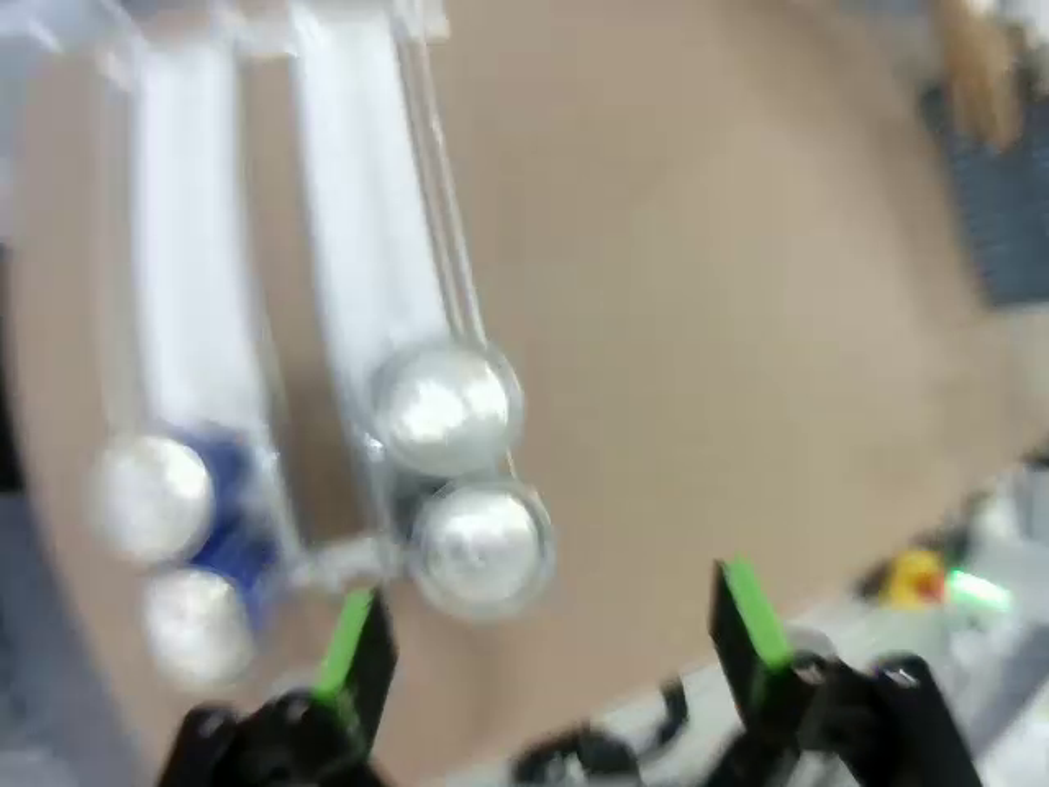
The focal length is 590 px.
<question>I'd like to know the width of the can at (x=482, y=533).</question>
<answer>roughly 2.2 inches</answer>
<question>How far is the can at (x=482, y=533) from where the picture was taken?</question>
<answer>Roughly 8.6 inches.</answer>
